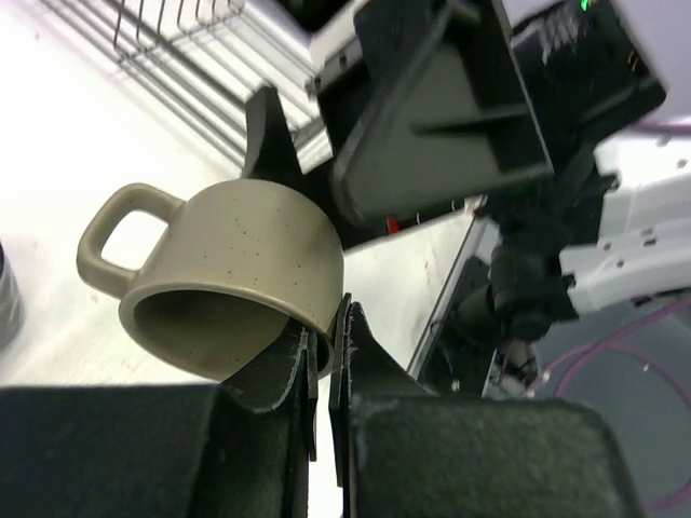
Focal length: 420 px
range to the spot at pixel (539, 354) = 53.3 cm.
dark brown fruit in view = No.
